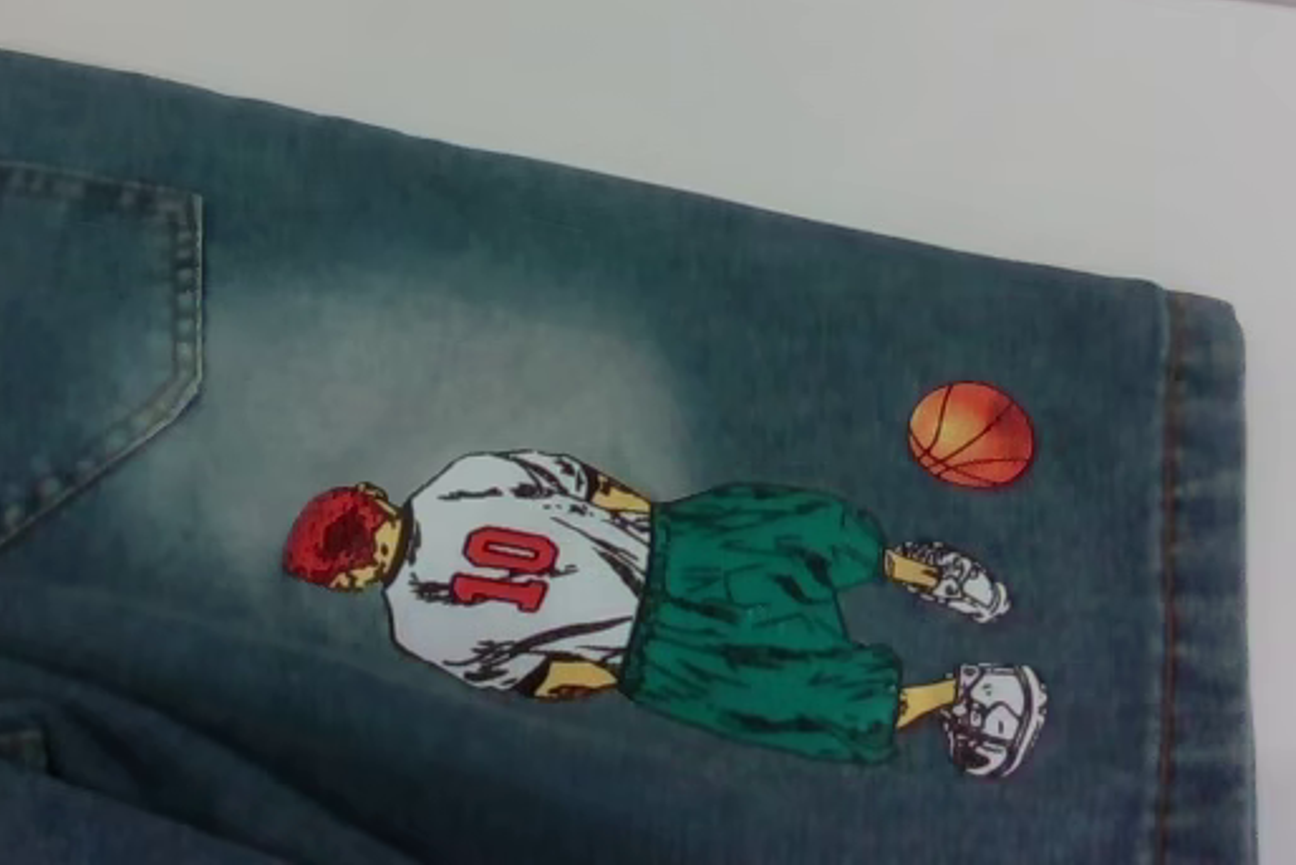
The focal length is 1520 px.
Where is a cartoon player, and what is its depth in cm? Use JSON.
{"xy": [535, 576], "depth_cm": 34.0}
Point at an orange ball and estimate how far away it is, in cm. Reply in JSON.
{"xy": [972, 435], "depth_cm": 34.8}
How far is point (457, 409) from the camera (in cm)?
36.8
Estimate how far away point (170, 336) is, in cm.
39.0
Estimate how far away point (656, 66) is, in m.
0.441
